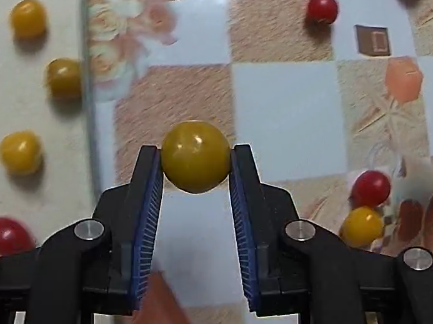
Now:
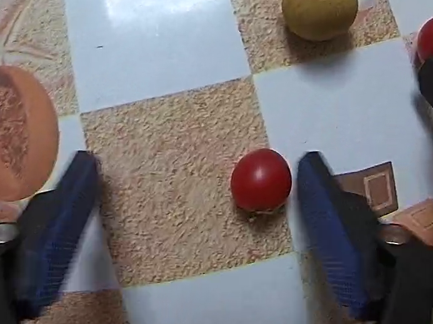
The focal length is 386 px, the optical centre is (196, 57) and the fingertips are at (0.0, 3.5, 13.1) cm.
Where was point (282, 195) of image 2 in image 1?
[333, 18]
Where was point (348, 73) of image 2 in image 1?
out of view
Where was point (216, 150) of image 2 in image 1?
out of view
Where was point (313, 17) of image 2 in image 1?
out of view
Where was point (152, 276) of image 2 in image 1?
[253, 57]
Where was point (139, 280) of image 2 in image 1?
[245, 58]
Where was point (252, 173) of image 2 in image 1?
[320, 1]
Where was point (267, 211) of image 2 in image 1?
[326, 24]
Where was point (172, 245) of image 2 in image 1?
[267, 40]
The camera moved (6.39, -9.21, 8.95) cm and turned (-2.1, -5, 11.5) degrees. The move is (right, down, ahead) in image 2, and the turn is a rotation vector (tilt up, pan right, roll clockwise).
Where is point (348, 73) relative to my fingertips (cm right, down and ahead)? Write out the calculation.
Same point in image 1: out of view, so can't triangulate
Estimated depth: about 13.6 cm
Right of the camera: about 5.7 cm
Down from the camera: about 0.6 cm
From the fingertips = (right, down, depth) - fingertips = (5.7, 0.6, 13.6) - (0.0, 3.5, 13.1) = (5.7, -2.9, 0.5) cm
Between the fingers? no
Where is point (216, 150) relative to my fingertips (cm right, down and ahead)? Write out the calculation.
Same point in image 1: out of view, so can't triangulate
Estimated depth: about 13.1 cm
Right of the camera = (x - centre x) * depth / focal length = (216 - 196) * 13.1 / 386 = 0.7 cm
Down from the camera = (y - centre y) * depth / focal length = (150 - 57) * 13.1 / 386 = 3.2 cm
From the fingertips = (right, down, depth) - fingertips = (0.7, 3.2, 13.1) - (0.0, 3.5, 13.1) = (0.7, -0.3, 0.0) cm
Between the fingers? yes
